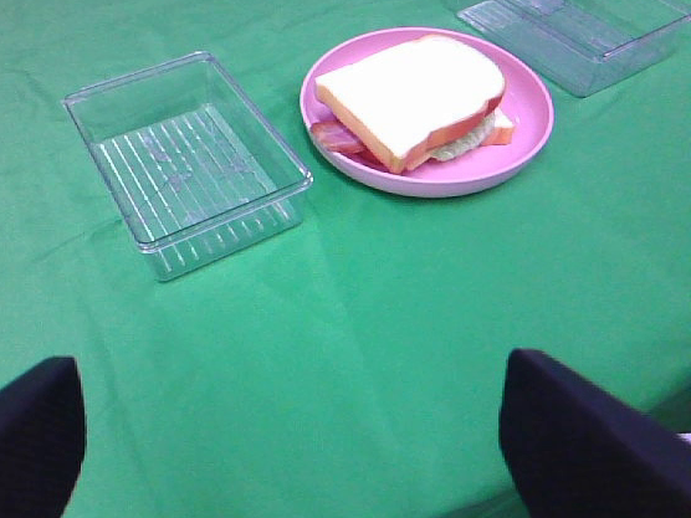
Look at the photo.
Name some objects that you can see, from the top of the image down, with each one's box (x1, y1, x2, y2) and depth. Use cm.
1. pink plate: [300, 27, 554, 198], 53.5 cm
2. sandwich: [311, 34, 515, 174], 48.9 cm
3. clear plastic basket: [63, 52, 312, 281], 50.8 cm

